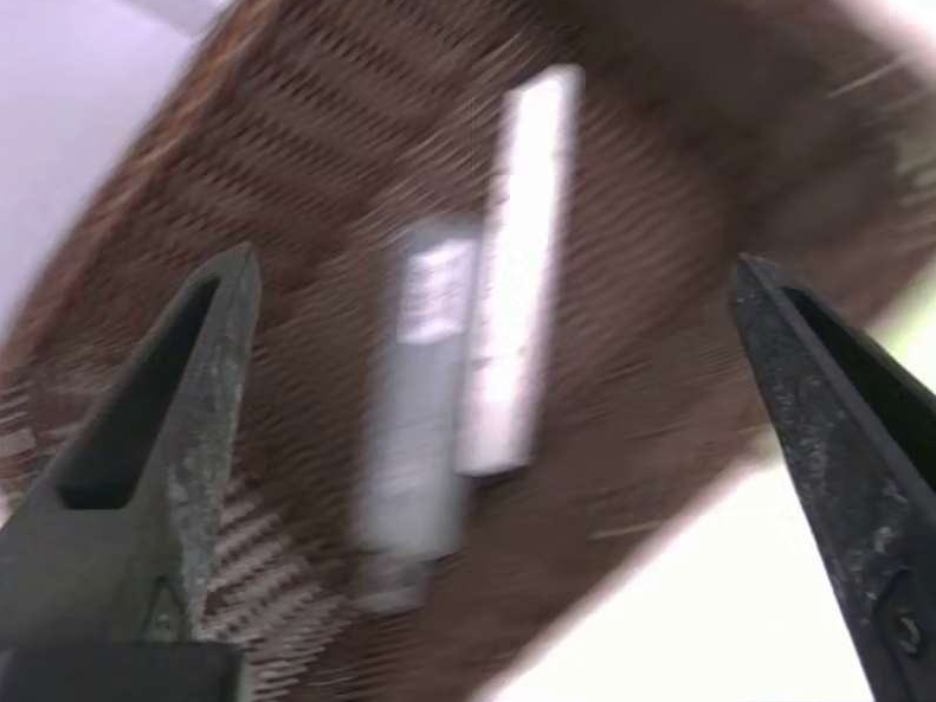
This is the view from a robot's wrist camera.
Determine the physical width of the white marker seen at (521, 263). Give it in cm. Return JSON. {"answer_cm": 2.9}
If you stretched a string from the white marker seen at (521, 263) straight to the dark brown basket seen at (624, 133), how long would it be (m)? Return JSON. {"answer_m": 0.061}
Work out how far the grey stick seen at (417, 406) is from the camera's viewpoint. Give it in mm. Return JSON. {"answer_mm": 292}
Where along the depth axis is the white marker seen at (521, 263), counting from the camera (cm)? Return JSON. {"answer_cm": 29.1}
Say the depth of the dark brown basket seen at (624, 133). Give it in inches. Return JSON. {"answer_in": 11.1}
